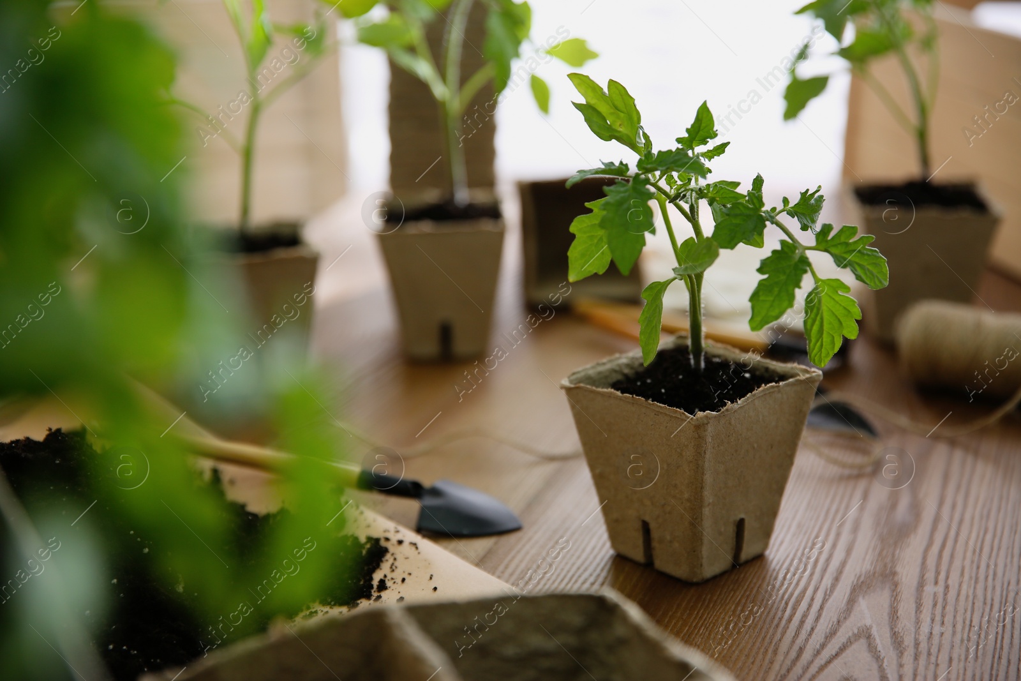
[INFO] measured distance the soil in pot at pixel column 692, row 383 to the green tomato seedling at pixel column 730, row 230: 0.08 m.
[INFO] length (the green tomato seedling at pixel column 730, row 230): 0.12 m.
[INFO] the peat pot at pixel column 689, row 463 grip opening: 0.08 m.
